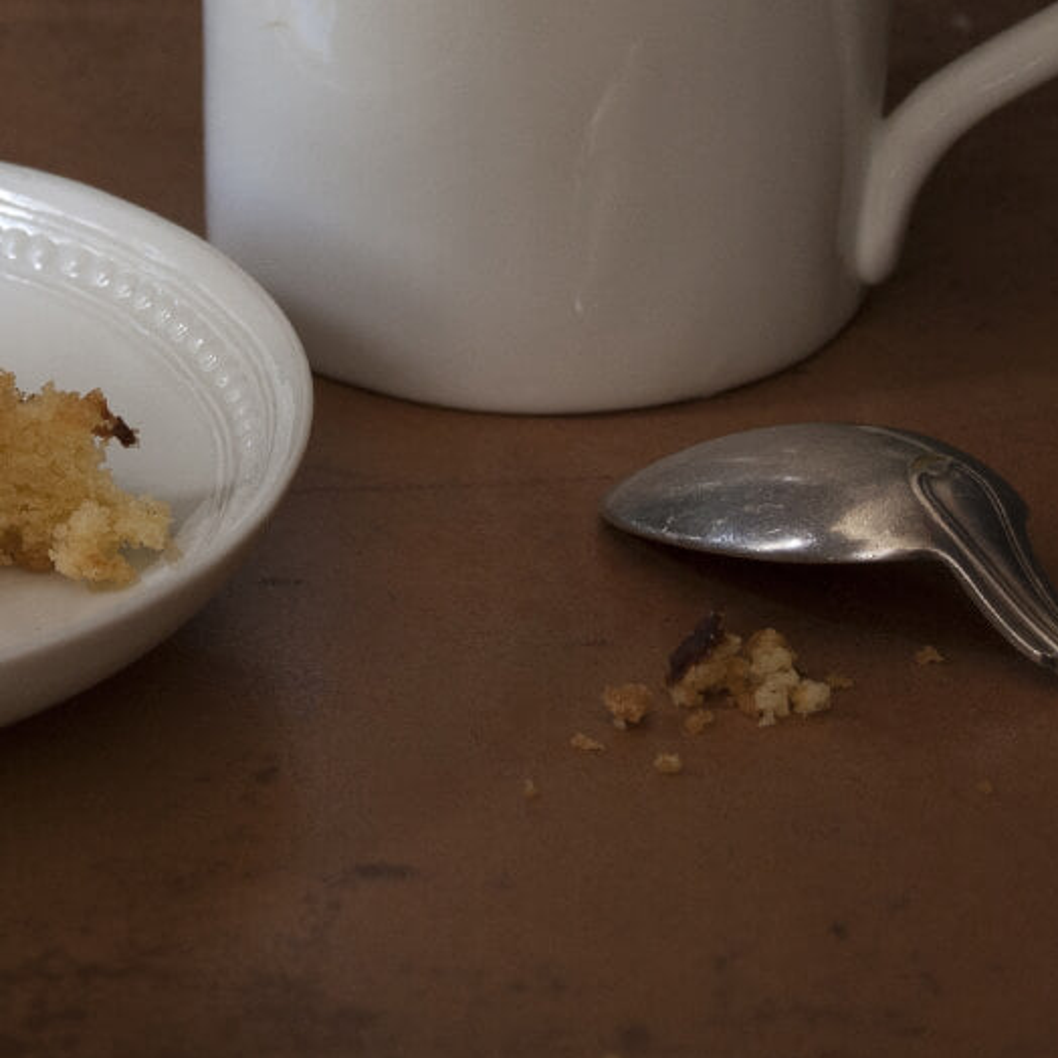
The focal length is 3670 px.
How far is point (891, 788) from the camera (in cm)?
37.0
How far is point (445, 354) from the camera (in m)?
0.422
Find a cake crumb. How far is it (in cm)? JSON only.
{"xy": [748, 675], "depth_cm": 38.4}
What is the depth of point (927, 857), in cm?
36.1
